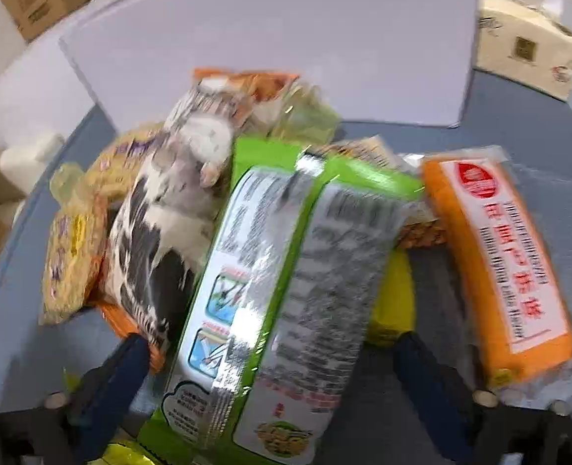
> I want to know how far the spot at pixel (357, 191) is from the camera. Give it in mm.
107 millimetres
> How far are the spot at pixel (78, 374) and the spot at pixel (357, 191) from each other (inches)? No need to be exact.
7 inches
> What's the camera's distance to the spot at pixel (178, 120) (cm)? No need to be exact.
15 centimetres
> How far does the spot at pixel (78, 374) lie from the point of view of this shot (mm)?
132 millimetres
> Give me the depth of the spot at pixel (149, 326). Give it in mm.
118 millimetres
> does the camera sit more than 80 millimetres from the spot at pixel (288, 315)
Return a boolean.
true
